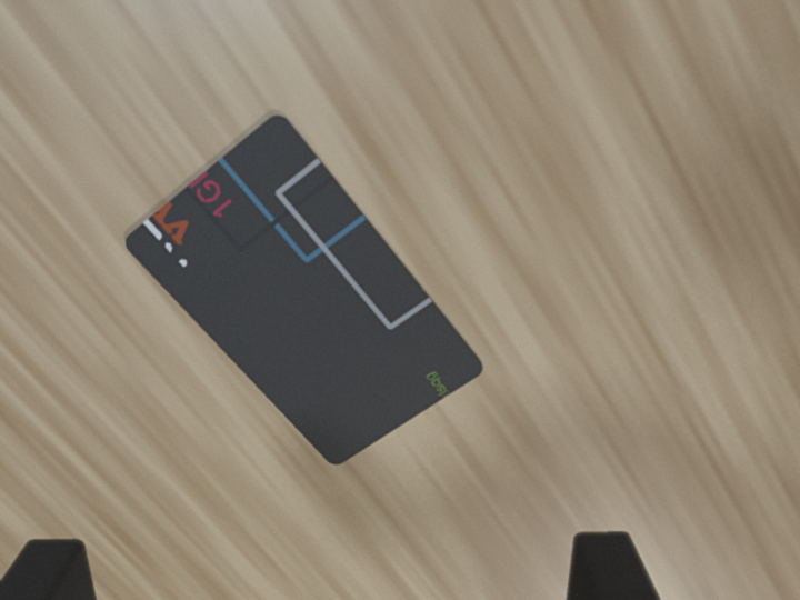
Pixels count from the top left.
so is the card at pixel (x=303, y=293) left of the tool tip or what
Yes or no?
Yes.
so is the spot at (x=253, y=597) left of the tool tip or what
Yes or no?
Yes.
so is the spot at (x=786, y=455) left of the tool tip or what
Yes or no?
No.
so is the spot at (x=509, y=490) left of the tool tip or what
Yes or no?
No.
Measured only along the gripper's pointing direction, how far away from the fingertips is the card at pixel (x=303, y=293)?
Approx. 7.8 cm.
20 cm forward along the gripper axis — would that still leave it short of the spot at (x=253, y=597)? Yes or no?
No.
